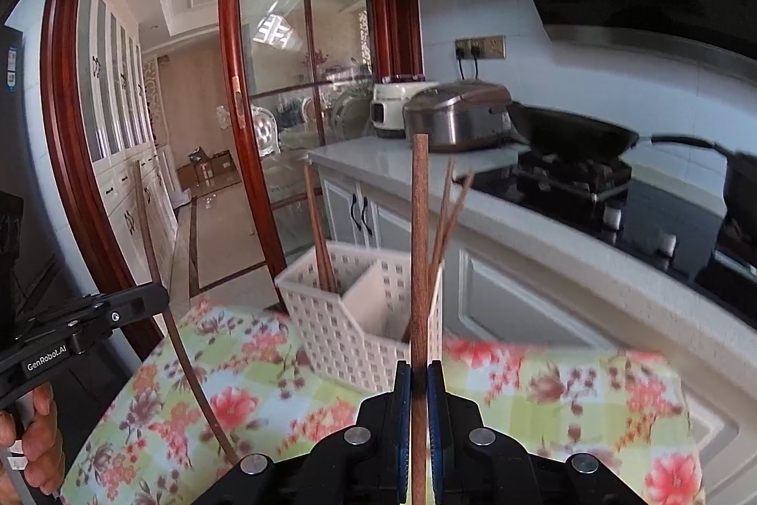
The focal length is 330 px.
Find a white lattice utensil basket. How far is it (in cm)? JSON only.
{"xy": [356, 334], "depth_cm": 29.8}
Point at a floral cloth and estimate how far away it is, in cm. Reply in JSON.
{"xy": [575, 399], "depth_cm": 33.4}
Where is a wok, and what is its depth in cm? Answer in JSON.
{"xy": [572, 134], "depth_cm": 51.1}
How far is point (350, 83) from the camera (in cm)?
126.4
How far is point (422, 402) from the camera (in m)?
0.117
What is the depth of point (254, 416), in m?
0.340
